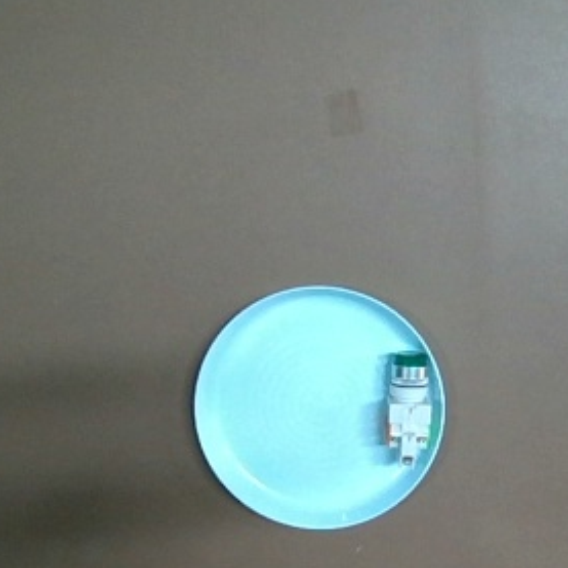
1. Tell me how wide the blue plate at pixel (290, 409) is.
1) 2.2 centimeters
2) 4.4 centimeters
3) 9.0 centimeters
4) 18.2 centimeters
4)
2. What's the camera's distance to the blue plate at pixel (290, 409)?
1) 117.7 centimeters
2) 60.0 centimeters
2)
